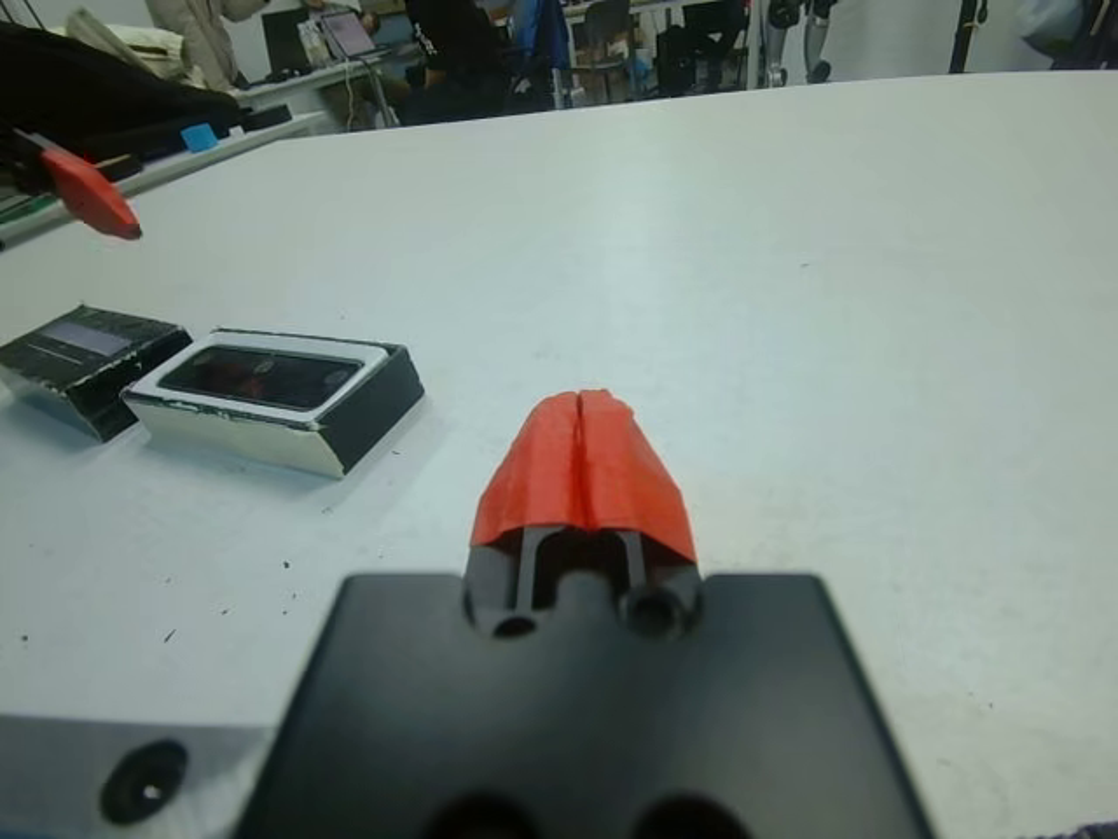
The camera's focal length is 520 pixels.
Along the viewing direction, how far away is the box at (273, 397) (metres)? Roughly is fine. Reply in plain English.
The camera is separated from the box at (273, 397) by 0.18 m.

